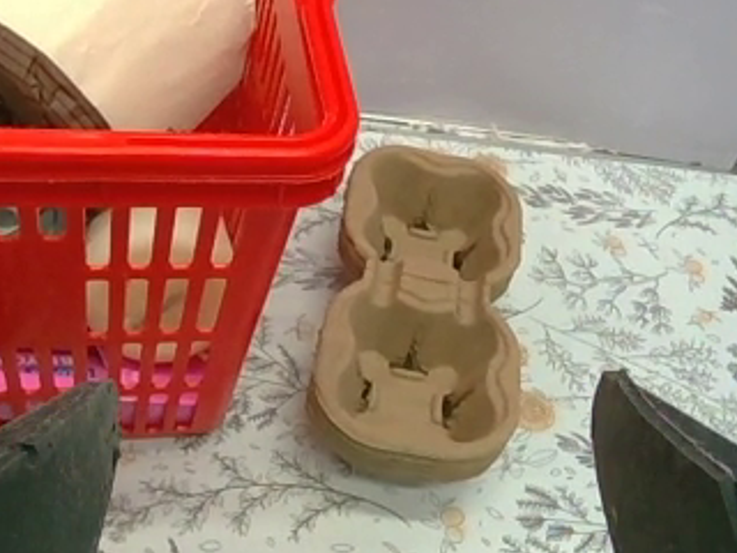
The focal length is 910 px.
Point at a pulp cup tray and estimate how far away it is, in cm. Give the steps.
Pixel: (420, 312)
Opposite edges: (329, 302), (511, 330)
Size in the image = sqrt((511 - 329)**2 + (330 - 302)**2) = 184 px
Physical size ~ 9.9 cm
Depth = focal length * physical size / size in the image = 910 * 9.9 / 184 = 49.0 cm
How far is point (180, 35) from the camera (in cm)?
40.2
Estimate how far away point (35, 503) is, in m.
0.114
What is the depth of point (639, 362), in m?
0.572
